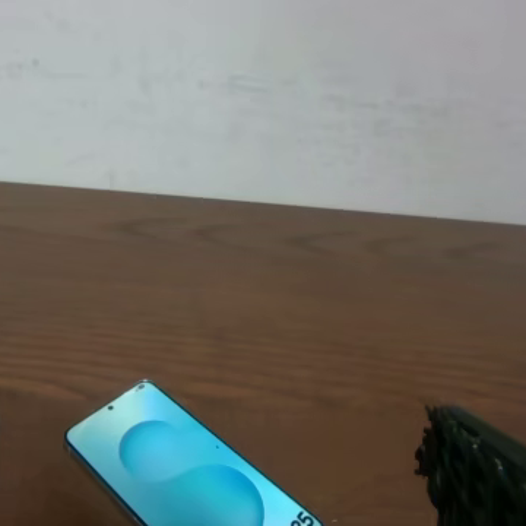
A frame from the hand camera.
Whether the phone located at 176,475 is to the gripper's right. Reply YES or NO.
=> NO.
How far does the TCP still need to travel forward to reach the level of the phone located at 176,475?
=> 0.11 m.
